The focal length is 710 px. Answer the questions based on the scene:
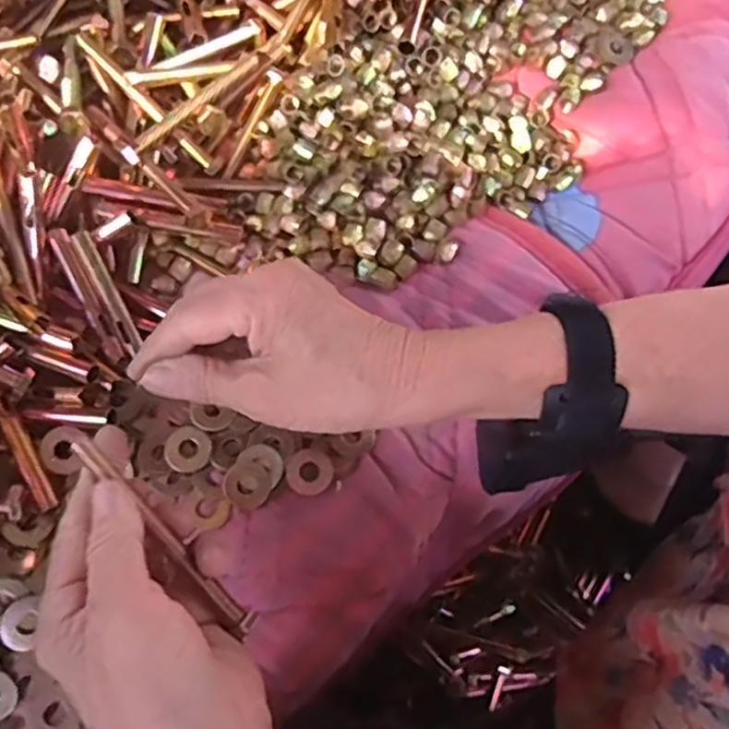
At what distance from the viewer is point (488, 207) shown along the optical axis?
0.441 meters

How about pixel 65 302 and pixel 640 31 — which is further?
pixel 640 31

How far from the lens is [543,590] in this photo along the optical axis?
732 millimetres

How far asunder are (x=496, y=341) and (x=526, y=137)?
0.671ft

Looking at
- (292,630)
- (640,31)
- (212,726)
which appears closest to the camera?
(212,726)

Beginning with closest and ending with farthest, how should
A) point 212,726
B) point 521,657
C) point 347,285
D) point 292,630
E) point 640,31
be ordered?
1. point 212,726
2. point 292,630
3. point 347,285
4. point 640,31
5. point 521,657

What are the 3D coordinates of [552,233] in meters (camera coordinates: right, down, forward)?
(0.116, -0.081, 0.443)

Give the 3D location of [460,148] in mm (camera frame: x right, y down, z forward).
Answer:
(58, -131, 434)

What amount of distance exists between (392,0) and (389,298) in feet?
0.670

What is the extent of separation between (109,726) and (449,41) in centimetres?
42.9

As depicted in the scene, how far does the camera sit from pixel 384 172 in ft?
1.408

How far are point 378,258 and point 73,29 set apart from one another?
246 millimetres

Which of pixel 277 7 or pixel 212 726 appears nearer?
pixel 212 726

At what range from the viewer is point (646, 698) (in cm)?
34.9

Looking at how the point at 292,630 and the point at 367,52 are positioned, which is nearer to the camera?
the point at 292,630

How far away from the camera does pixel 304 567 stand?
360 millimetres

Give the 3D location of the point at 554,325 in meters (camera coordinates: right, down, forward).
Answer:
(0.082, -0.017, 0.309)

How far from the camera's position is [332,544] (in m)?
0.365

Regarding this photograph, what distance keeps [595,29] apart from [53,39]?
355 millimetres

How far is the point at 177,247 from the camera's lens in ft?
1.421

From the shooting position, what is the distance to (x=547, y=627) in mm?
726

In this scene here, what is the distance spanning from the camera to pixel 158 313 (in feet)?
1.362

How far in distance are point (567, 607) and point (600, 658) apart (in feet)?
1.129
